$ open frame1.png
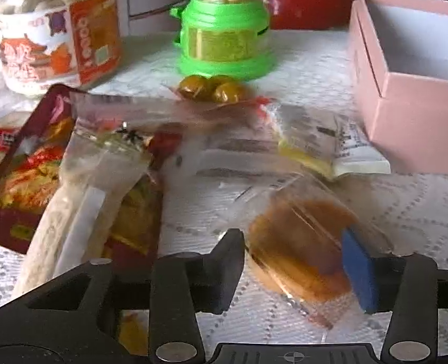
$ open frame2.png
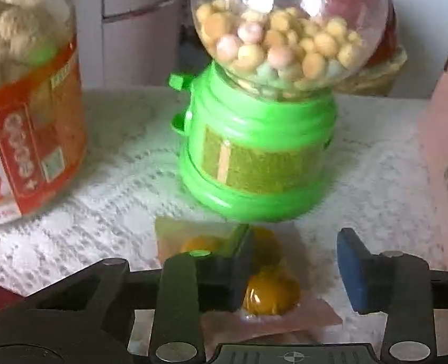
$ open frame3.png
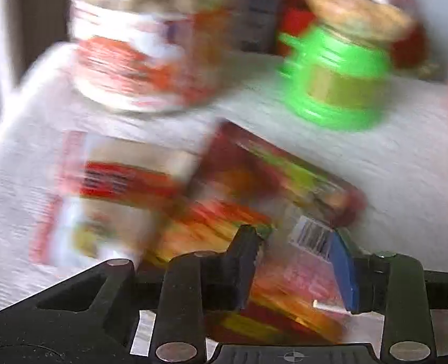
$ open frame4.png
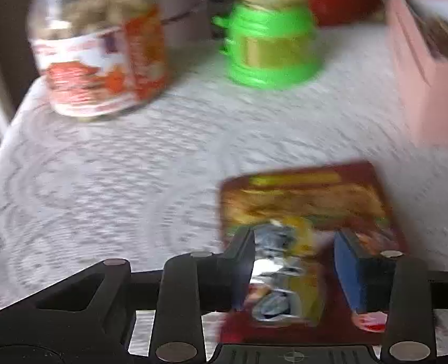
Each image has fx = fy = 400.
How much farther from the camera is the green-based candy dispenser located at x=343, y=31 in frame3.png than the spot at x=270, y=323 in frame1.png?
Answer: 9.8 cm
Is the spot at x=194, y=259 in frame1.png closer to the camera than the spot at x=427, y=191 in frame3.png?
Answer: yes
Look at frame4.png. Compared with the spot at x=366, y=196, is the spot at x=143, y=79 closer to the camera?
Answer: no
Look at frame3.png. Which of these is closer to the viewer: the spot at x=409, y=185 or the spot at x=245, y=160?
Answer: the spot at x=245, y=160
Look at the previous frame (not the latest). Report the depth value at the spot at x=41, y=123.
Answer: around 25.5 cm
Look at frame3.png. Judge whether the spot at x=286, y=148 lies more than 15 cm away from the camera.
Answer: yes
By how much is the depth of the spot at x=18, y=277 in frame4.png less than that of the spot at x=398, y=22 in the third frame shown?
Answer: 3.9 cm
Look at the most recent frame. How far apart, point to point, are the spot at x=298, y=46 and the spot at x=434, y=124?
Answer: around 13.4 cm
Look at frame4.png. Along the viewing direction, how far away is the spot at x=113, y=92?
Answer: around 30.5 cm
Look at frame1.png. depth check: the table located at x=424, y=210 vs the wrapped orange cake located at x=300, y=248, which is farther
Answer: the table
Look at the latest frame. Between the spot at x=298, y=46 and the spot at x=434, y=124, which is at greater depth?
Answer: the spot at x=298, y=46
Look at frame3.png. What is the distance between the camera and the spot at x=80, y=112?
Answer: around 27.0 cm
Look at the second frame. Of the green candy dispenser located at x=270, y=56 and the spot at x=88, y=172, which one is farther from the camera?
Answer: the spot at x=88, y=172
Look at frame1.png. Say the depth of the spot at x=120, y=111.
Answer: around 23.1 cm
